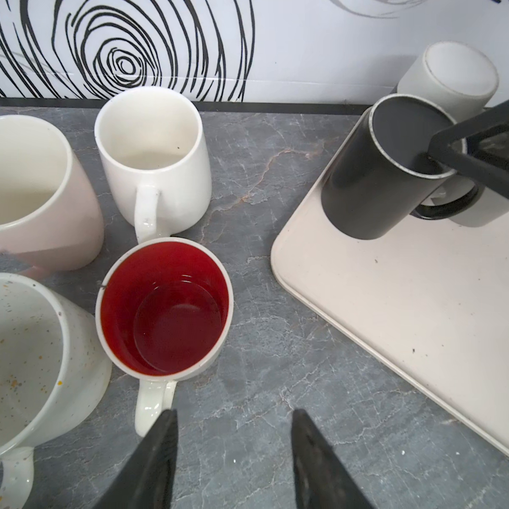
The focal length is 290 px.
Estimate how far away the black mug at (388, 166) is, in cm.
23.6
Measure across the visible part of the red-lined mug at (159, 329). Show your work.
True size ≈ 8.1 cm
Edges: (105, 277), (203, 370)
Size in pixels = √((203 − 105)² + (370 − 277)²) = 135 px
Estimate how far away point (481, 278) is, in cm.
29.0
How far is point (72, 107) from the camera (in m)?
0.348
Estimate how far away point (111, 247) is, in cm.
27.3
